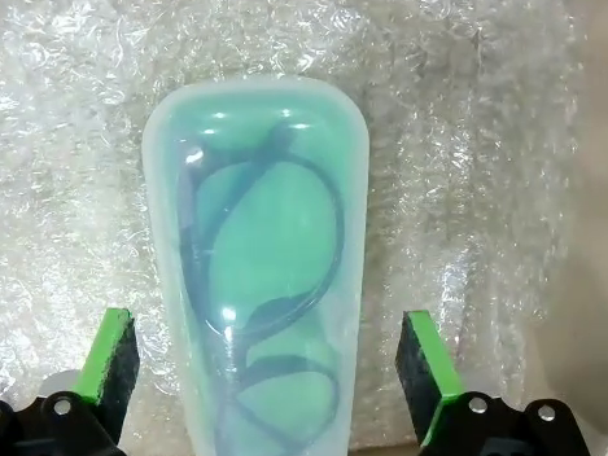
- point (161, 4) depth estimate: 0.121 metres
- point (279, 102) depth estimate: 0.117 metres
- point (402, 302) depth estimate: 0.165 metres
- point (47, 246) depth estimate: 0.152 metres
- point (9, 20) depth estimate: 0.118 metres
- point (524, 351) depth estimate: 0.138 metres
